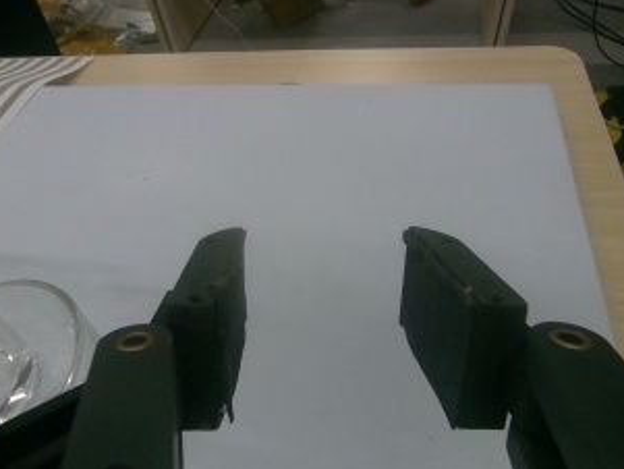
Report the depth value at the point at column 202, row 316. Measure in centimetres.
About 7.3 cm.
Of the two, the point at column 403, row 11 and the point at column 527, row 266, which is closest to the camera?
Closer: the point at column 527, row 266
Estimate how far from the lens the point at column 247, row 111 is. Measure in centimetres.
Roughly 36.5 cm.
